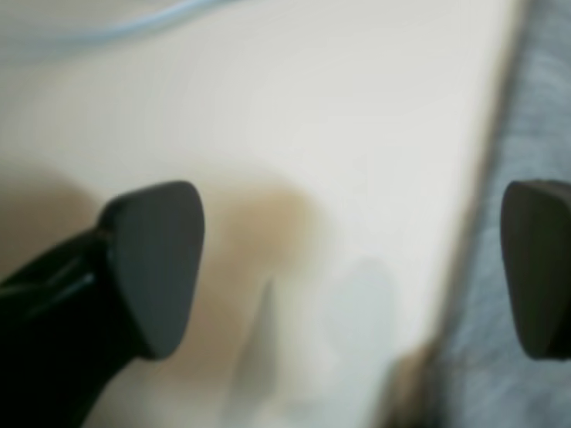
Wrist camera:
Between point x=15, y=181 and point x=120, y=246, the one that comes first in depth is point x=120, y=246.
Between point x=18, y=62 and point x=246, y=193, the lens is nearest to point x=246, y=193.
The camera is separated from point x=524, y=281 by 7.8 cm.
